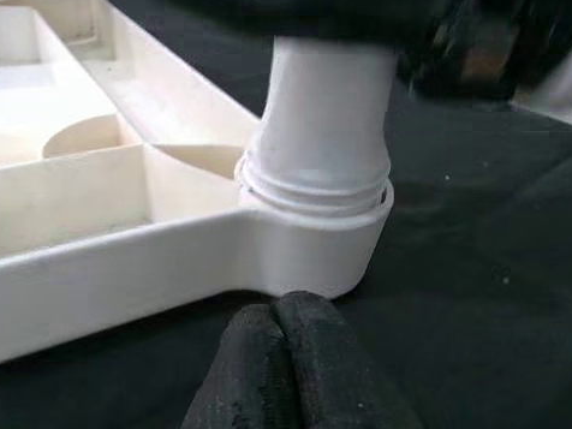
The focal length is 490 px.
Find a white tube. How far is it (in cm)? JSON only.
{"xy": [317, 156], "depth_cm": 14.9}
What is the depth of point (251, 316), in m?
0.084
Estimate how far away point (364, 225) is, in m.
0.161
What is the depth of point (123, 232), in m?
0.140
